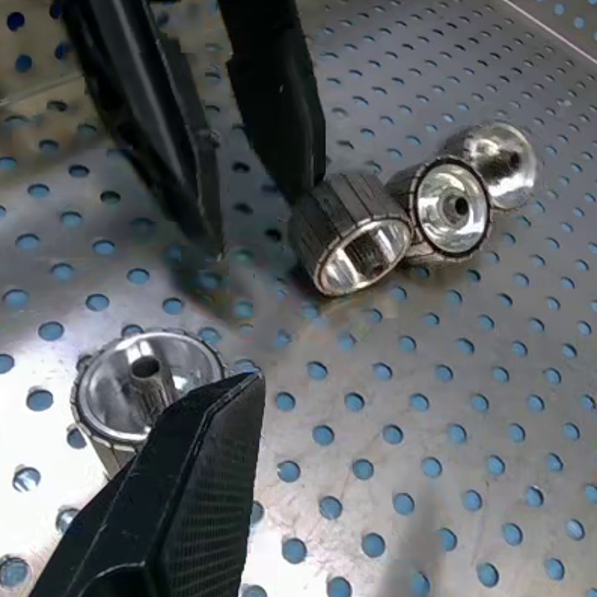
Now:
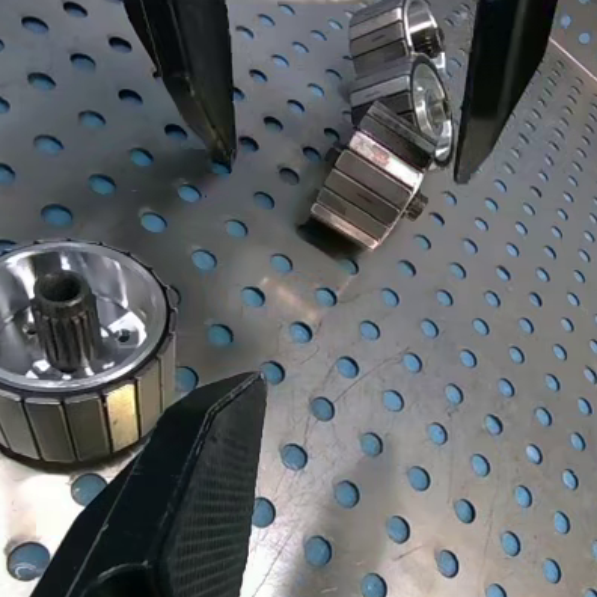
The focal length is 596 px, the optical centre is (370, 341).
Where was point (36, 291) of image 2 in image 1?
[131, 370]
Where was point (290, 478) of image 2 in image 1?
[323, 525]
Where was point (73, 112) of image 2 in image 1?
hidden
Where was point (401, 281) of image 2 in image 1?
[459, 359]
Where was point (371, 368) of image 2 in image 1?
[415, 437]
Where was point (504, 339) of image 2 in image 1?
[561, 417]
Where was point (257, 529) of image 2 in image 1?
[289, 564]
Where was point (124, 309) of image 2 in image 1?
[197, 379]
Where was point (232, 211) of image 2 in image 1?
[310, 299]
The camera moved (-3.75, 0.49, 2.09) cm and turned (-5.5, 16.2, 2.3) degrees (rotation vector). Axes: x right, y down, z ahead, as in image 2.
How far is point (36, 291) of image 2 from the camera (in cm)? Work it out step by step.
In image 1: (131, 370)
Lens distortion: small
With the camera's turn undone = (131, 370) rotated by (5.5, -16.2, -2.3) degrees = (-96, 327)
Shift in x = -96 - 36 = -132 px
Pixels from centre = -96 - 370 = -466 px
Depth = (focal length × move right - pixels from centre × move ahead) / shift = (596 × (-3.75) - (-466) × 2.09) / (-132) = (-2235 - (-973.94)) / (-132) = -1261.06 / (-132) = 9.6 cm
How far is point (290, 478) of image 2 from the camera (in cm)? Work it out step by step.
In image 1: (323, 525)
Lens distortion: small
With the camera's turn undone = (323, 525) rotated by (5.5, -16.2, -2.3) degrees = (155, 478)
Shift in x = 155 - 290 = -135 px
Pixels from centre = 155 - 370 = -215 px
Depth = (focal length × move right - pixels from centre × move ahead) / shift = (596 × (-3.75) - (-215) × 2.09) / (-135) = (-2235 - (-449.35)) / (-135) = -1785.65 / (-135) = 13.2 cm
